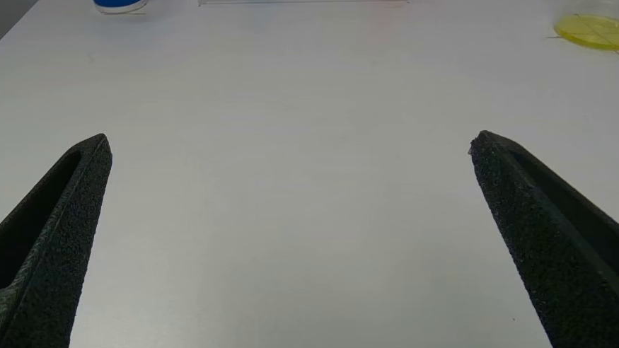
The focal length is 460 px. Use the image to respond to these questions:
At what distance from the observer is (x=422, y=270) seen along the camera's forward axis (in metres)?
0.263

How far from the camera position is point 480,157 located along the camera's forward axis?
12.4cm

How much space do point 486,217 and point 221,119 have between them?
0.660 feet

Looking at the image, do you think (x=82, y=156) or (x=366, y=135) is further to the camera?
(x=366, y=135)

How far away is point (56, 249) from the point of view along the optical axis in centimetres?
8.2

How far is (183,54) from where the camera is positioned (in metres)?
0.430

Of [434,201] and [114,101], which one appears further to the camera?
[114,101]

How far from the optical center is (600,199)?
309 mm

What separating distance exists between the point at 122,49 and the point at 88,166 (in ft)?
1.260

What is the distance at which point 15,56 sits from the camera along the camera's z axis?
0.422 m

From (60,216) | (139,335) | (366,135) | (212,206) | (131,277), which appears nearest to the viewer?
(60,216)

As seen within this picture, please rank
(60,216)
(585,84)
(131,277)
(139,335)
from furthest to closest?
1. (585,84)
2. (131,277)
3. (139,335)
4. (60,216)

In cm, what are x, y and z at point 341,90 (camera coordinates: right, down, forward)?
(2.6, -7.2, 39.3)

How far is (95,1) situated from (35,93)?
0.539ft

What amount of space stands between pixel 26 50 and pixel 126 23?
107mm

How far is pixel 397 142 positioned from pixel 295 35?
0.186 metres

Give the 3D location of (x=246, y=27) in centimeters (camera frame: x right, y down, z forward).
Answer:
(-6.8, -15.5, 47.6)

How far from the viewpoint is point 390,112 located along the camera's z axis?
0.371 meters

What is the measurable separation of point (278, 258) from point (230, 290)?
3.3 cm

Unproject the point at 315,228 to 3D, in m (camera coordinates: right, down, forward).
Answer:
(0.003, 0.033, 0.282)

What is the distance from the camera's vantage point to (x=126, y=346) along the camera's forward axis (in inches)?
8.71

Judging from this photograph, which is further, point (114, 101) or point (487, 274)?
point (114, 101)

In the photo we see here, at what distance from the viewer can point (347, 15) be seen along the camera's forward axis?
0.500 metres
